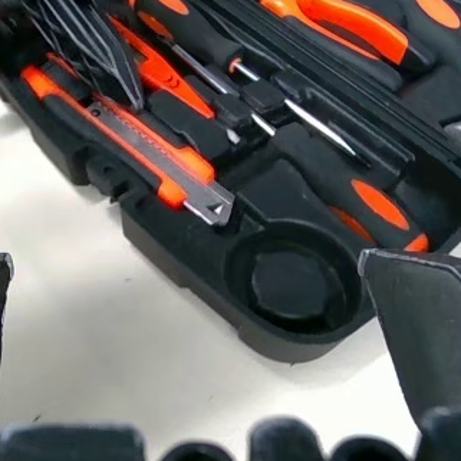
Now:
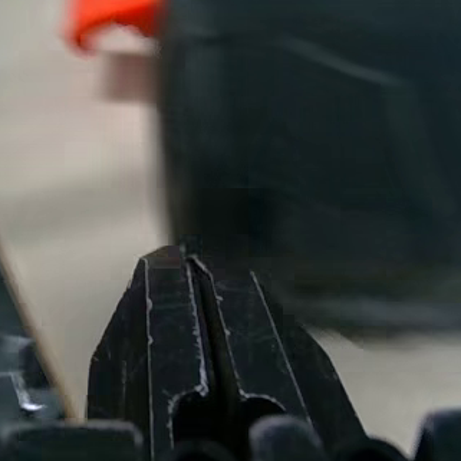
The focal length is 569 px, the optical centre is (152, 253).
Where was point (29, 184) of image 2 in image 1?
out of view
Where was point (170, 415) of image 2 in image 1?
moved
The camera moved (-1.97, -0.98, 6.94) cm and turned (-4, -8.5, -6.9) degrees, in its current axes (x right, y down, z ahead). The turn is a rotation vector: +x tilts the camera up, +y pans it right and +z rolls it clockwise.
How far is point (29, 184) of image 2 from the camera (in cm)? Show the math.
Match in image 1: out of view, so can't triangulate
Estimated depth ≈ 19.5 cm
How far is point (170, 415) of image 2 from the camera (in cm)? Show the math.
Match in image 1: it moved, so can't triangulate
Estimated depth ≈ 6.1 cm
